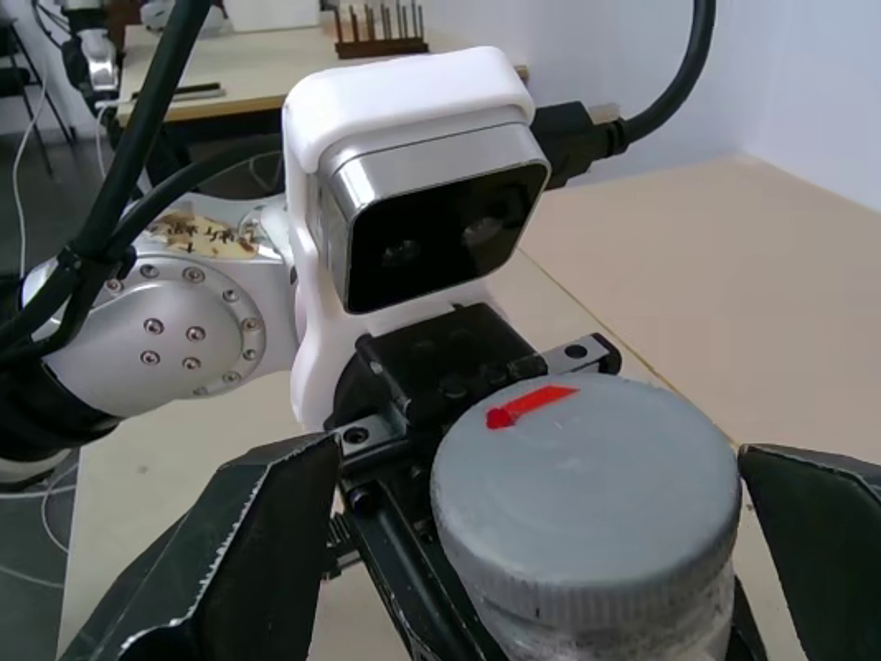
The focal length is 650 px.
> Quick check: the lid at x=586, y=482 wider than 2 centimeters?
yes
> What's the distance to the lid at x=586, y=482 from the camera position? Measure in centimeters. A rough figure will do.
approximately 10 centimeters
